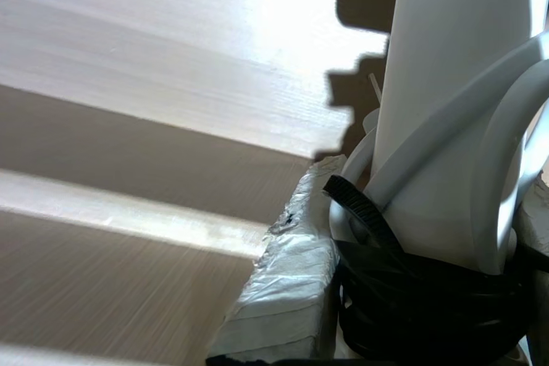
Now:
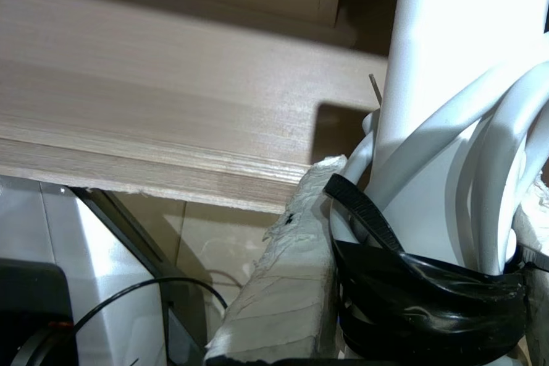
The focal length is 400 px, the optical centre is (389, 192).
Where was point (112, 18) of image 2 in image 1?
out of view
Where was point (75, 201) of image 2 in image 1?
out of view
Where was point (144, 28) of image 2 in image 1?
out of view
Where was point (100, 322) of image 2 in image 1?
out of view
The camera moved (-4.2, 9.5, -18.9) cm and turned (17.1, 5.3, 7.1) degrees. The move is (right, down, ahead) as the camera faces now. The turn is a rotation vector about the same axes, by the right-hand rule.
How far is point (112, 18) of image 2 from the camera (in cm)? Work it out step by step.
Same point in image 1: out of view, so can't triangulate
Estimated depth ≈ 40.5 cm
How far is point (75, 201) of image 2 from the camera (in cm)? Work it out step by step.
Same point in image 1: out of view, so can't triangulate
Estimated depth ≈ 44.4 cm
